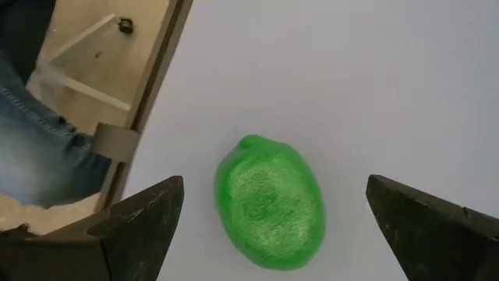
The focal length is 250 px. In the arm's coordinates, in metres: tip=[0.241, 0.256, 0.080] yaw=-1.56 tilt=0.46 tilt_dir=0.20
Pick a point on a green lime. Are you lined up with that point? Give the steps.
Green lime: at (268, 204)
Going straight down, the gripper lands at: (274, 179)
Error right in the image ~ -0.003 m
Error up in the image ~ -0.013 m
Image right, in the arm's axes = (cos(yaw), sin(yaw)) = (cos(-1.56), sin(-1.56)) = (0.011, -1.000)
Image up, in the arm's axes = (-sin(yaw), cos(yaw)) = (1.000, 0.011)
Move = error right * image right + error up * image up = -0.003 * (0.011, -1.000) + (-0.013) * (1.000, 0.011) = (-0.013, 0.003) m
New position = tip + move = (0.241, 0.256) + (-0.013, 0.003) = (0.228, 0.259) m
Distance to move = sqrt((-0.013)**2 + 0.003**2) = 0.013 m
Lined up (within 0.02 m)? 0.013 < 0.02, so yes
